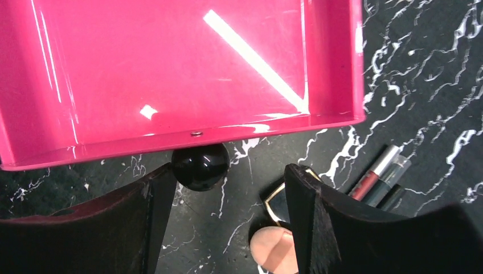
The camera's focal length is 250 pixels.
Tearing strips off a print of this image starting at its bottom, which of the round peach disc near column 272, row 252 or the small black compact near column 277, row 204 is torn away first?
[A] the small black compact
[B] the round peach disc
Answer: B
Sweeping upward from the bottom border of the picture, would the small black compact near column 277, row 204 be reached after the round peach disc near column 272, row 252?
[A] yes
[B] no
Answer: A
